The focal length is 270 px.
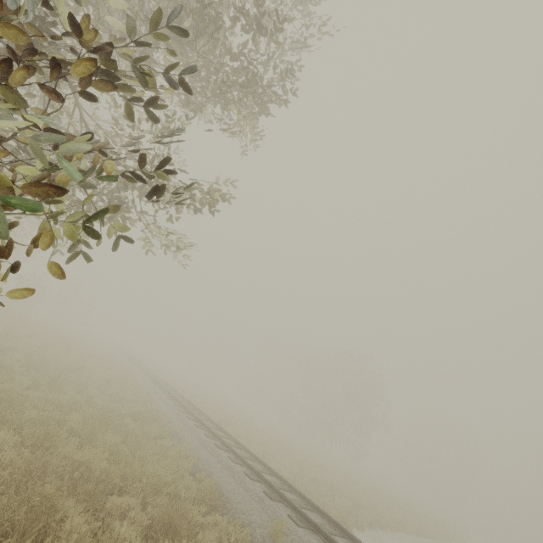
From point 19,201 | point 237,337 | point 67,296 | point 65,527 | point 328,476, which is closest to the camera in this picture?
point 19,201

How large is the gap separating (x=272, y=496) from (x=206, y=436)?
15.9ft

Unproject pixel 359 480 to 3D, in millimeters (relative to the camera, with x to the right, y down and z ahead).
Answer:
(8622, 20534, 26656)

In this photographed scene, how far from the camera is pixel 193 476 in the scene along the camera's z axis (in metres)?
8.44

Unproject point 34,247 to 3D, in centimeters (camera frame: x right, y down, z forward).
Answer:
(-135, -14, 154)

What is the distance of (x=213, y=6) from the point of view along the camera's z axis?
16.6ft

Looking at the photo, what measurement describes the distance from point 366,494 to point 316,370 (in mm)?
28579

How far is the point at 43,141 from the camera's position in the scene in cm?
140

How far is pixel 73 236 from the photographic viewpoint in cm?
183

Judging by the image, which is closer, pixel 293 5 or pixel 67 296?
pixel 293 5

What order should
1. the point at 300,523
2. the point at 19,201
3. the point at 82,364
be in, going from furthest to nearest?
the point at 82,364, the point at 300,523, the point at 19,201

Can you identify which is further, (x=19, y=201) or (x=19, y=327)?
(x=19, y=327)

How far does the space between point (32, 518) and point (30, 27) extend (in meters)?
5.87

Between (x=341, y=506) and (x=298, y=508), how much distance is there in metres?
7.31

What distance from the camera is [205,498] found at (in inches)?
281

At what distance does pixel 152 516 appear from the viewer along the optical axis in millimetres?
5395

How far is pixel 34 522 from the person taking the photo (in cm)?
378

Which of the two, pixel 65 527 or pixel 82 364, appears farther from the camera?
pixel 82 364

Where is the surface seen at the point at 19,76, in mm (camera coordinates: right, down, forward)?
(-1348, -1044, 1455)

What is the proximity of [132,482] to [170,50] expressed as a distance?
7999 mm

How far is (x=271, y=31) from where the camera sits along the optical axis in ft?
17.1
